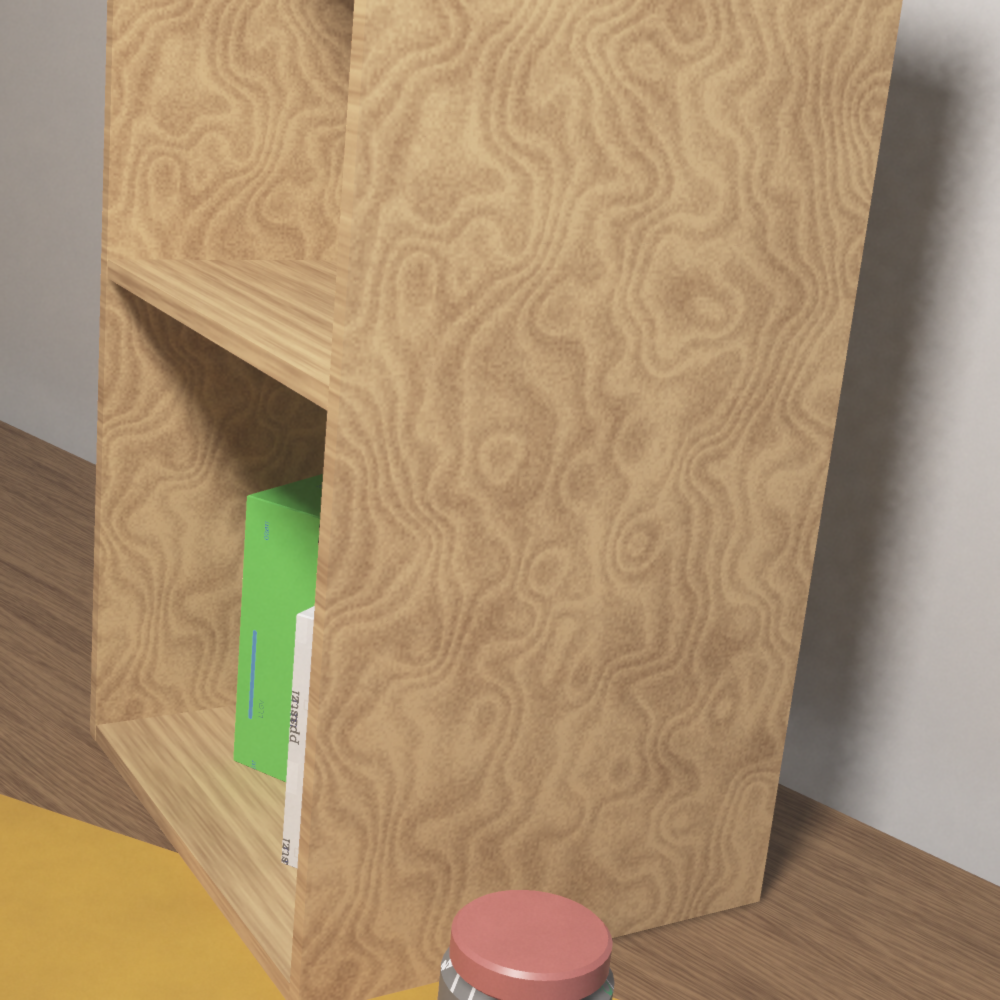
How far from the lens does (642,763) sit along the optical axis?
844 millimetres

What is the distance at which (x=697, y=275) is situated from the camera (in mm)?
768

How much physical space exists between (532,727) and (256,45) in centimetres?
43.4

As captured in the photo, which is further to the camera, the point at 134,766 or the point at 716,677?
the point at 134,766

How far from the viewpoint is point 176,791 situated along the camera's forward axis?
3.144ft

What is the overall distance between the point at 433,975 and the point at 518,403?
293 millimetres

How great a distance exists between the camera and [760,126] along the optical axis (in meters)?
0.761

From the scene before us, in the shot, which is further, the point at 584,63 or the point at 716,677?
the point at 716,677

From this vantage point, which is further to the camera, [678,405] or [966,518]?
[966,518]

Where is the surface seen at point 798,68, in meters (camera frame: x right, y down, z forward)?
(0.138, -0.200, 0.762)

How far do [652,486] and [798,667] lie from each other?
0.401 m

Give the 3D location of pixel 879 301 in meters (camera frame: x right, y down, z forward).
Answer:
(0.245, -0.128, 1.061)

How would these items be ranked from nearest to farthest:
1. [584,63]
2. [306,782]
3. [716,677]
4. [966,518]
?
[584,63] < [306,782] < [716,677] < [966,518]

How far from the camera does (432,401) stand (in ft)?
2.345

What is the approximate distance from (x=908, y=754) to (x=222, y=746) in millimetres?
452

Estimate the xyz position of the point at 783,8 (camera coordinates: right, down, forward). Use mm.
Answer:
(129, -224, 747)

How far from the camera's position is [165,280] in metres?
0.899

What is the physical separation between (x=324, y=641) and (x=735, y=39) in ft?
1.071

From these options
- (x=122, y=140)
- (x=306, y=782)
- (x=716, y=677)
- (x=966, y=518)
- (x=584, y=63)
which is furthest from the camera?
(x=966, y=518)

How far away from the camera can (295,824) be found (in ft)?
2.889

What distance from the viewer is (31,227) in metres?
1.781

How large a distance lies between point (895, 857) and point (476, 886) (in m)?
0.309

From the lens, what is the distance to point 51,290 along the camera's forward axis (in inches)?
69.70
